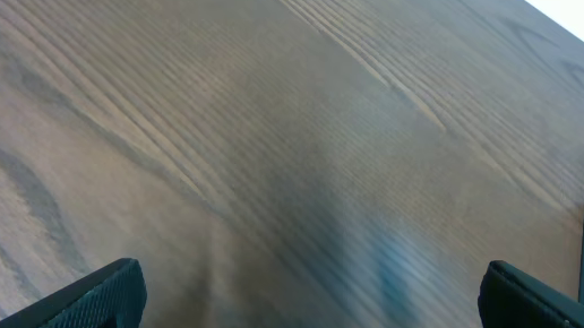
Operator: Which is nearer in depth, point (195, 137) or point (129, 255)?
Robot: point (129, 255)
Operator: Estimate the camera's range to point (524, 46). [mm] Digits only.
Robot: 424
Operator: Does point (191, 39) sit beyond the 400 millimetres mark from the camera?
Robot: No
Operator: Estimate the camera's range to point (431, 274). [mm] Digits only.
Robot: 229
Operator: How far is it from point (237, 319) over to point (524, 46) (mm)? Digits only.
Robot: 448
